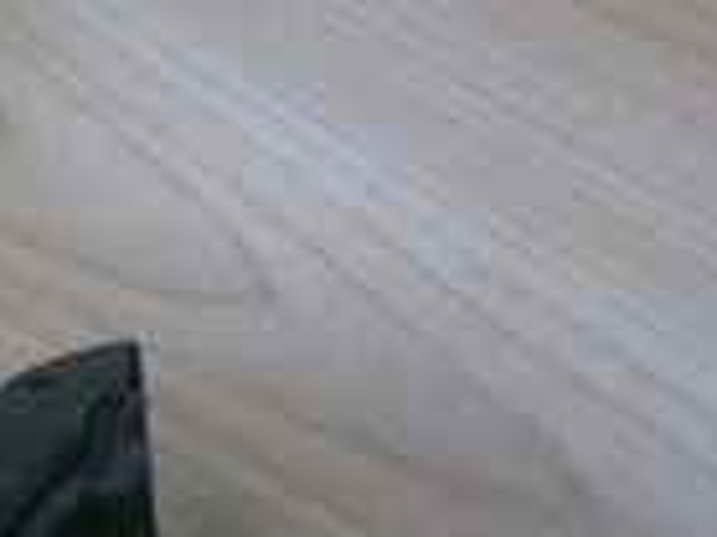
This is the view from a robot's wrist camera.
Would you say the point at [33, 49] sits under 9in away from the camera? yes
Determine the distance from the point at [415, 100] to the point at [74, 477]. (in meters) ~0.073m
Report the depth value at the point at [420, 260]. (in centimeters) ~12.2cm
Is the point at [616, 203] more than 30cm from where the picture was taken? no
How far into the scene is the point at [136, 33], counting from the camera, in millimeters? ~143mm
